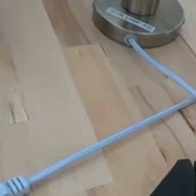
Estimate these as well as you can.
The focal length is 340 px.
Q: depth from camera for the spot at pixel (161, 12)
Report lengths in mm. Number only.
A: 361
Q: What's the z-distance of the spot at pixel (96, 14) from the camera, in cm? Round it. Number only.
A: 36
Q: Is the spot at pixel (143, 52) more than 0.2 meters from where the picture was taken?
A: yes
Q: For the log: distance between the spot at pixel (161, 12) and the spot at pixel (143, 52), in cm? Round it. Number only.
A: 6
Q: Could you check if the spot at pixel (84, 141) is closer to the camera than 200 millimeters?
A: no
